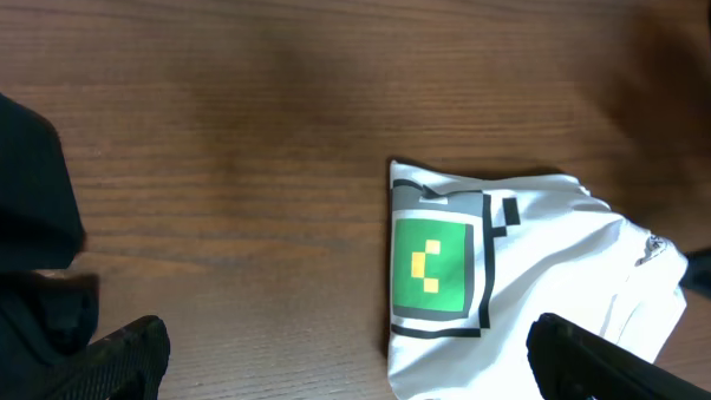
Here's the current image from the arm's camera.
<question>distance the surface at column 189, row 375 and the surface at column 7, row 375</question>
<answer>It comes to 0.096m.</answer>
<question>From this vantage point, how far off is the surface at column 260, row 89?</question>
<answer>About 0.298m from the camera.</answer>
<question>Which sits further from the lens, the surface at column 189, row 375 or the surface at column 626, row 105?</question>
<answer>Probably the surface at column 626, row 105.</answer>
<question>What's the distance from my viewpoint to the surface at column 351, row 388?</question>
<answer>Roughly 0.270m from the viewpoint.</answer>
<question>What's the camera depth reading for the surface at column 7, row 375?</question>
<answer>Somewhere near 0.211m.</answer>
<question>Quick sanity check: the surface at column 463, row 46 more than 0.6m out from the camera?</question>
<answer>No</answer>
